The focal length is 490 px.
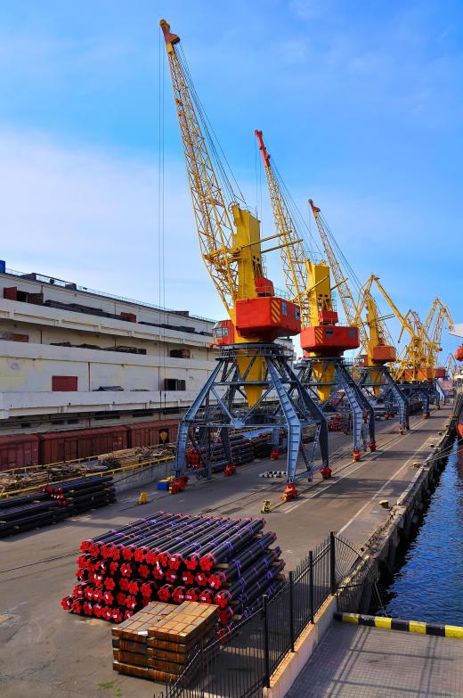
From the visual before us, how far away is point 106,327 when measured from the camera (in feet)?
159

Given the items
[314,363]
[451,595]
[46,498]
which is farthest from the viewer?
[314,363]

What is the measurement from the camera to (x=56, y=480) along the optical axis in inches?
1190

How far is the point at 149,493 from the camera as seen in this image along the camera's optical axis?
108 ft

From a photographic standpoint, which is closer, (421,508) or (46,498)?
(46,498)

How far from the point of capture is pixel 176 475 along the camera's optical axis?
113 ft

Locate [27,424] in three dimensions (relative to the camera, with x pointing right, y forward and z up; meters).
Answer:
(-16.30, 39.22, -6.04)

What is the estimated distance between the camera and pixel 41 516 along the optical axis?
80.4 feet

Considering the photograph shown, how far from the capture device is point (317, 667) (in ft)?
37.1

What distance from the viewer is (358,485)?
107 ft

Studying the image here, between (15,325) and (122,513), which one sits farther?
(15,325)

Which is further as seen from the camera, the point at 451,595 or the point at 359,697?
the point at 451,595

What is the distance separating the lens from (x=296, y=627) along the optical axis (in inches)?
481

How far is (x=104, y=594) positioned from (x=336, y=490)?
20253 millimetres

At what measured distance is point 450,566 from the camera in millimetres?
22672

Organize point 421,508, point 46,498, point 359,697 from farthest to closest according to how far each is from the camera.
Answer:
point 421,508 > point 46,498 > point 359,697

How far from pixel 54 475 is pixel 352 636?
2241 cm

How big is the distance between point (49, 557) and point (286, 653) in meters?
12.2

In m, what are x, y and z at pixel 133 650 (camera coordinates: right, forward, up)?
(-2.23, 11.13, -6.82)

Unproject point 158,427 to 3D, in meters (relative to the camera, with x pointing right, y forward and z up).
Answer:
(-7.41, 49.59, -7.91)

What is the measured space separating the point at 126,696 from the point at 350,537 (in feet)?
42.2

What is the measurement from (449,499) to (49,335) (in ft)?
118

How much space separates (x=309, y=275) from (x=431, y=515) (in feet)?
92.7
